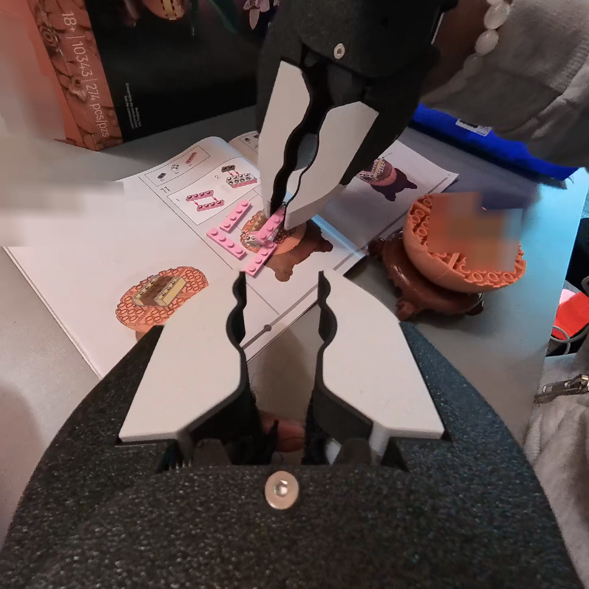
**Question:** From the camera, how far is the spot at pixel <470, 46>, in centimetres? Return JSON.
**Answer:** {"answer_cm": 17.9}

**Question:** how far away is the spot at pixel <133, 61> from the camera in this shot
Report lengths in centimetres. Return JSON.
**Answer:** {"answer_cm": 20.6}

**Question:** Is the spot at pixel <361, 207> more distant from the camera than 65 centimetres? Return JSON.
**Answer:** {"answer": false}

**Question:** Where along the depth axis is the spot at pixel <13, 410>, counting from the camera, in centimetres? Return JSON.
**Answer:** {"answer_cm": 12.7}

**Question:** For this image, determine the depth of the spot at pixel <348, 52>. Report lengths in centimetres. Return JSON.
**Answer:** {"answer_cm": 14.2}

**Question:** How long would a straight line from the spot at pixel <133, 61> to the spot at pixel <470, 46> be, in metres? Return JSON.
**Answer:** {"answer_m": 0.231}

